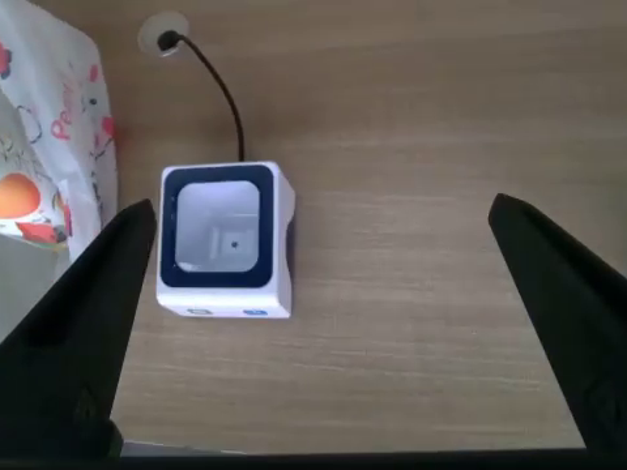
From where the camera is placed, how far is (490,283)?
0.34m

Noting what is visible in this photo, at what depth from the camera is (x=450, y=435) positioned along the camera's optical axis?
312 mm

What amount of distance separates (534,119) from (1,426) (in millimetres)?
418

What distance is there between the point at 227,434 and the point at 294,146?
0.25m

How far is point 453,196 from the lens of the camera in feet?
1.19

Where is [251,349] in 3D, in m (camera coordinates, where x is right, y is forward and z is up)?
(-0.050, 0.340, -0.092)

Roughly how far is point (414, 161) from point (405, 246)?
0.253ft

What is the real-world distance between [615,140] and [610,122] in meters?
0.02

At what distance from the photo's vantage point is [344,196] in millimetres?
372

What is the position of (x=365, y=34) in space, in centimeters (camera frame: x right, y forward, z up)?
(5.0, 41.5, 19.5)

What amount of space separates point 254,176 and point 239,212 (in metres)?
0.03

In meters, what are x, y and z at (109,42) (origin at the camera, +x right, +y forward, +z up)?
(-0.227, 0.457, 0.215)

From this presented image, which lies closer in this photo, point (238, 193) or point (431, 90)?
point (238, 193)

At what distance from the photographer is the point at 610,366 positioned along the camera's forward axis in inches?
3.09

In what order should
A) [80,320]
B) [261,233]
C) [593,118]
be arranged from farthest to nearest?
[593,118], [261,233], [80,320]

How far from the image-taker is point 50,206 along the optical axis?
1.086 ft

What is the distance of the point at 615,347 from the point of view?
0.254ft

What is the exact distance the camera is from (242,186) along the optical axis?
31.5 cm

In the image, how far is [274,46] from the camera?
1.380 ft

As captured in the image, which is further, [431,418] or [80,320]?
[431,418]

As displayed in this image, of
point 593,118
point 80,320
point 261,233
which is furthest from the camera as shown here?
point 593,118

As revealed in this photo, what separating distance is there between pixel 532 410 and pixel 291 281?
200 millimetres

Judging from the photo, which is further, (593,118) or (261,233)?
(593,118)
